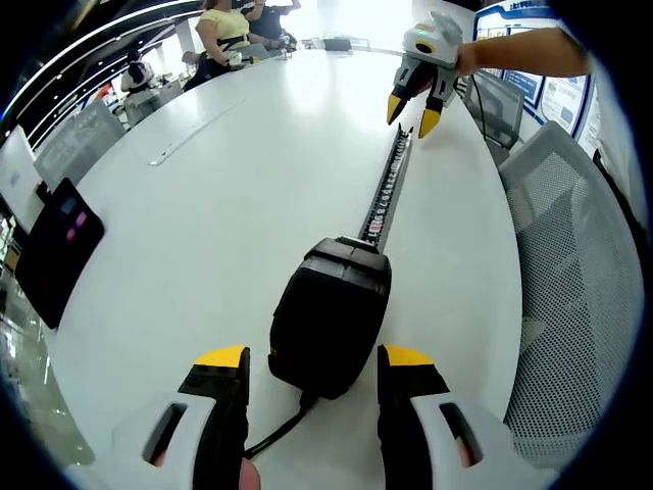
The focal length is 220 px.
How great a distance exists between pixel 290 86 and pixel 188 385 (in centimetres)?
68.5

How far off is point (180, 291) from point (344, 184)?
0.687ft

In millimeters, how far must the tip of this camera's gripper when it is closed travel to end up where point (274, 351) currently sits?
42

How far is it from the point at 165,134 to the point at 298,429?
0.650 m

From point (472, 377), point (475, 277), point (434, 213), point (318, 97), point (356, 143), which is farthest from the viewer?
point (318, 97)

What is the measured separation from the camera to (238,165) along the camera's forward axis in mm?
271

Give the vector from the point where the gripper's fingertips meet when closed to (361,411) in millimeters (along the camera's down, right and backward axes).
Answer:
(57, 25, -4)

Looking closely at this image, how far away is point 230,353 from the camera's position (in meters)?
0.093

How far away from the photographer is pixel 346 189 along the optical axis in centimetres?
23.4

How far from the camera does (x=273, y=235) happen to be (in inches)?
8.03

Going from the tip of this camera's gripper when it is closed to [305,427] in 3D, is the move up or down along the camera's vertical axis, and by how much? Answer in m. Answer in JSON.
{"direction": "down", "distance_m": 0.067}

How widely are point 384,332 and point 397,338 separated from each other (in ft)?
0.039

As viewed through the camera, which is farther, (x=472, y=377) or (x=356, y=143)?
(x=356, y=143)

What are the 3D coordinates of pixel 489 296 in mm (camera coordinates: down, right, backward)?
(46, 161, -158)

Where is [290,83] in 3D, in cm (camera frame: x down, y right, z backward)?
(-51.0, -9.7, -51.6)

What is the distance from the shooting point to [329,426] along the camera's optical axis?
4.50 inches

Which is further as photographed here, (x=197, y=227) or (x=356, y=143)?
(x=356, y=143)

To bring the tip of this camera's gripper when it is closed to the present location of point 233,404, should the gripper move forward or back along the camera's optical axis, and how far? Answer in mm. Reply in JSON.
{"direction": "back", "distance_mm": 54}

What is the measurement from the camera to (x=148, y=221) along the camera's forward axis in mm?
227

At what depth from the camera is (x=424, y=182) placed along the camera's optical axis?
242mm

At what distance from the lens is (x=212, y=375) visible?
75mm

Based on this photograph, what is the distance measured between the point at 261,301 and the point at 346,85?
61.0 centimetres

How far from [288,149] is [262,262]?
183mm

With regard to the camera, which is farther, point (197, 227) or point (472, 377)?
point (197, 227)

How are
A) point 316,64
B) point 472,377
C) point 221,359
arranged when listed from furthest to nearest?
point 316,64
point 472,377
point 221,359

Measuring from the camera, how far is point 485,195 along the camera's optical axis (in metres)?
0.230

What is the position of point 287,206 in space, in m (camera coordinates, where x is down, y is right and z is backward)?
(-0.045, -0.037, -0.223)
